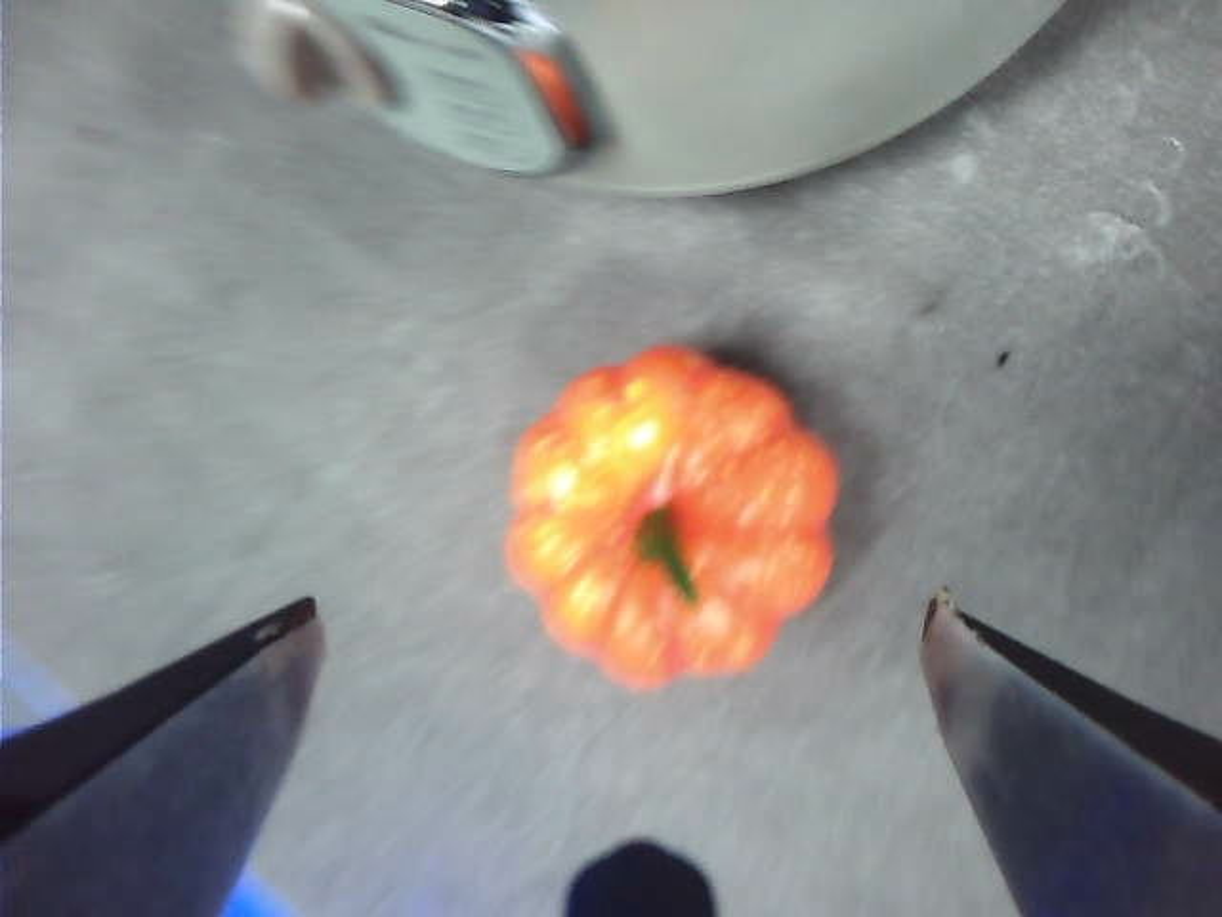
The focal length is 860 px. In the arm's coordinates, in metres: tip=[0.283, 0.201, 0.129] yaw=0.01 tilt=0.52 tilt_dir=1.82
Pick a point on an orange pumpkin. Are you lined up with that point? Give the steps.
Orange pumpkin: at (669, 539)
Where the gripper would land: (663, 605)
Offset right in the picture: about 0.001 m
Offset up in the picture: about 0.015 m
Picture right, in the arm's axes = (cos(yaw), sin(yaw)) = (cos(0.01), sin(0.01)) = (1.000, 0.010)
Picture up, in the arm's axes = (-sin(yaw), cos(yaw)) = (-0.010, 1.000)
Move = offset right * picture right + offset up * picture up = 0.001 * (1.000, 0.010) + 0.015 * (-0.010, 1.000) = (0.001, 0.015) m
Target = tip + move = (0.283, 0.201) + (0.001, 0.015) = (0.284, 0.216) m
Distance to move = sqrt(0.001^2 + 0.015^2) = 0.015 m
Lined up (within 0.02 m)? 0.015 < 0.02, so yes
